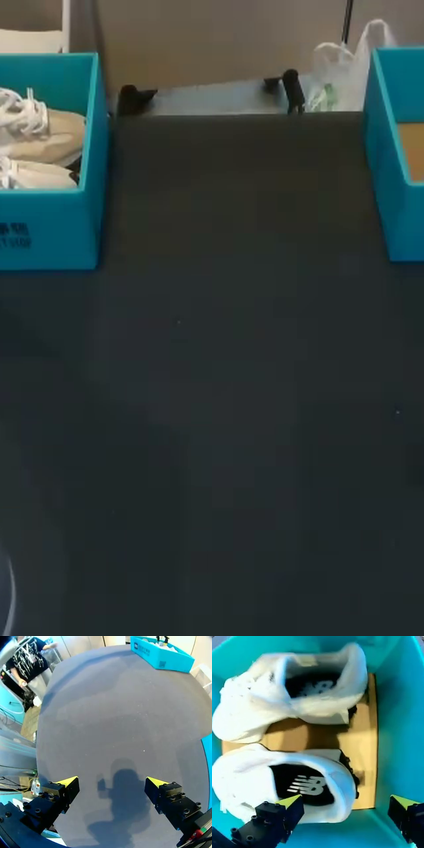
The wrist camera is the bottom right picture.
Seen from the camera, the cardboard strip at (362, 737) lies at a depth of 8.0 in.
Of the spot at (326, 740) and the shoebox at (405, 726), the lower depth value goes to the shoebox at (405, 726).
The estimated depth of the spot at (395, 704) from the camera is 5.5 in.
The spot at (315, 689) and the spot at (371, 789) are 7.9 in apart.
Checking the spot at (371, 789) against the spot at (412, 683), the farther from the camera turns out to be the spot at (371, 789).
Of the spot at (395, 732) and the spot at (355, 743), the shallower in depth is the spot at (395, 732).
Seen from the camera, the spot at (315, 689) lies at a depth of 6.7 in.
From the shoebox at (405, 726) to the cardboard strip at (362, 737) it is 3.6 in.
